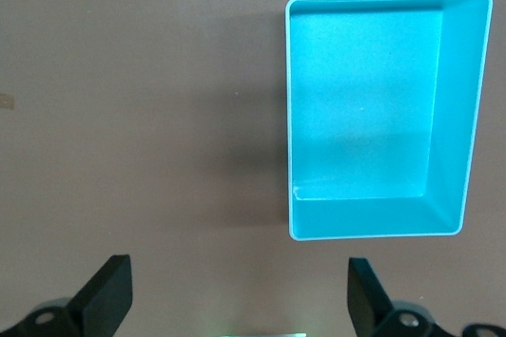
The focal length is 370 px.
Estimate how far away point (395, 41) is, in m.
0.531
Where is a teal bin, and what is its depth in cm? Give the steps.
Pixel: (384, 69)
Edges: (287, 118), (476, 114)
Apparent span = √((476 − 287)² + (118 − 114)²) = 189 px
Real span ≈ 25.5 cm
Depth = focal length × real span / apparent span = 370 × 25.5 / 189 = 49.9 cm
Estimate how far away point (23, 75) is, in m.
0.543
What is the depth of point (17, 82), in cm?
54.6
